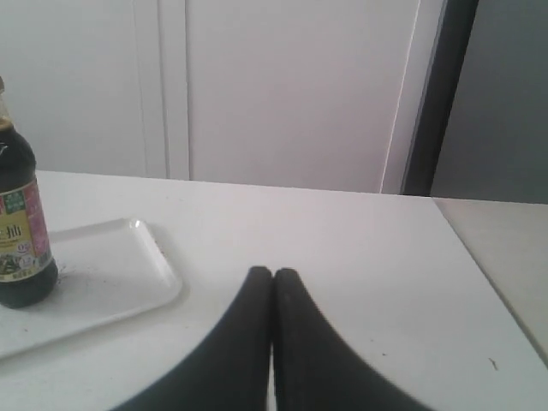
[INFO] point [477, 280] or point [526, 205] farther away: Point [526, 205].
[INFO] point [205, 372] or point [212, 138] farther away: Point [212, 138].
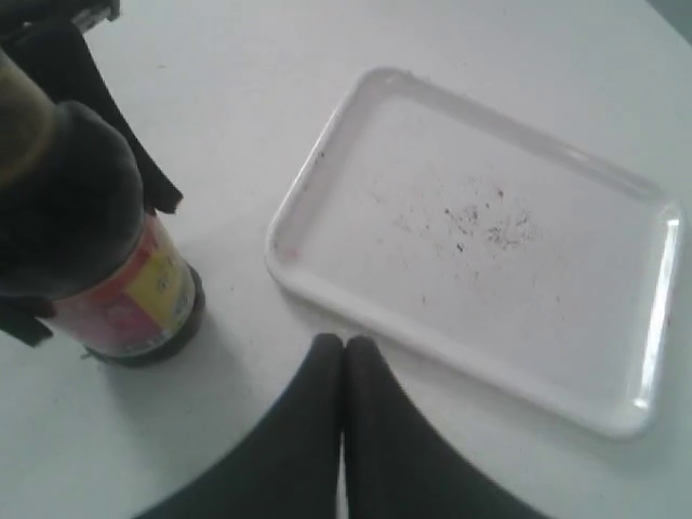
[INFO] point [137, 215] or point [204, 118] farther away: Point [204, 118].
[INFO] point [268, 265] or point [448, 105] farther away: Point [448, 105].
